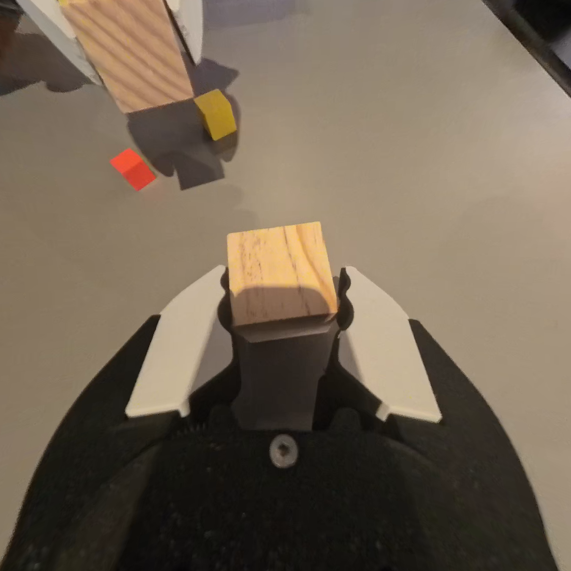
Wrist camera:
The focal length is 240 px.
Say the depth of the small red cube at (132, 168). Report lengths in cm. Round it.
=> 19
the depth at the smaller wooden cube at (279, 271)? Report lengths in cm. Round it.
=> 12
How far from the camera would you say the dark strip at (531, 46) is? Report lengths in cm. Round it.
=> 25
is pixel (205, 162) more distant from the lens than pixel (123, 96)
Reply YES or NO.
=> YES
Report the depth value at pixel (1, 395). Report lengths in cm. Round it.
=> 15
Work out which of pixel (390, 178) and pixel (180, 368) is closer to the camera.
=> pixel (180, 368)
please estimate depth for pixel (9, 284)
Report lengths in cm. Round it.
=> 18
